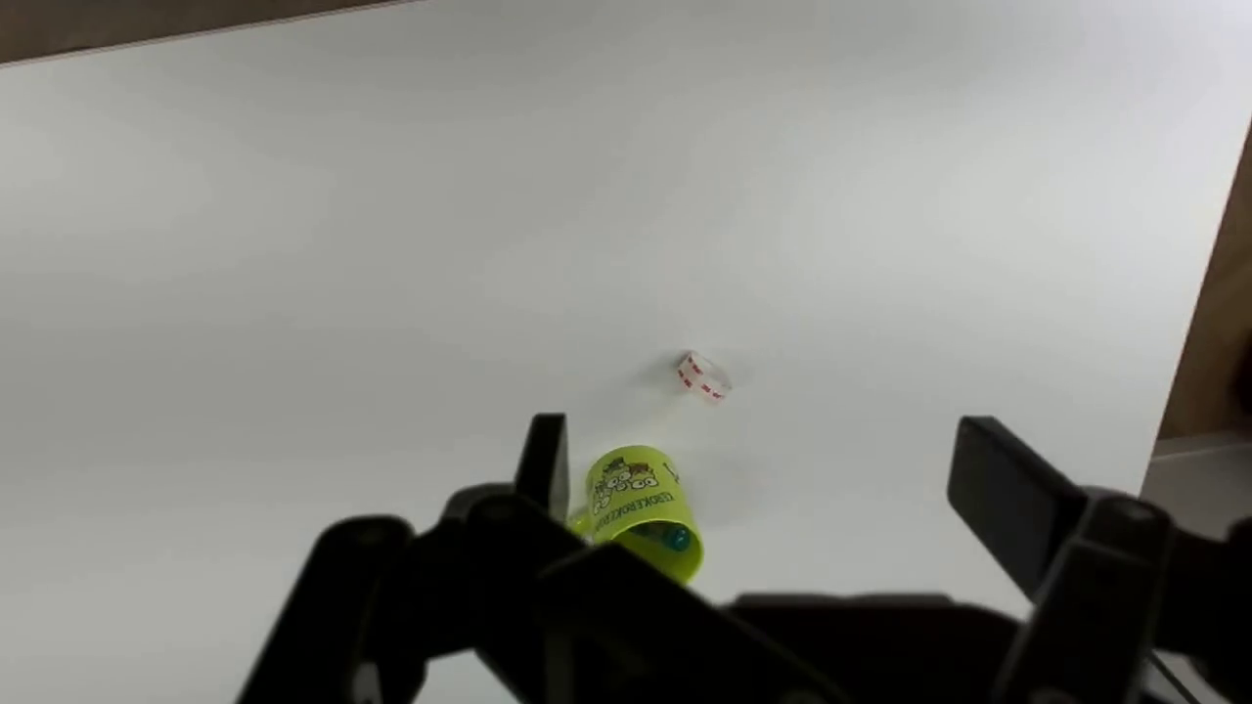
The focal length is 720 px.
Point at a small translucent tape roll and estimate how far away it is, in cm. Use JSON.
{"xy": [701, 377], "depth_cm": 55.2}
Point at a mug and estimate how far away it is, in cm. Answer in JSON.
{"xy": [637, 514], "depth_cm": 54.4}
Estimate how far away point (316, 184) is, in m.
0.471
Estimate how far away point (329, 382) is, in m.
0.542
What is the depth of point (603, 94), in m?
0.473
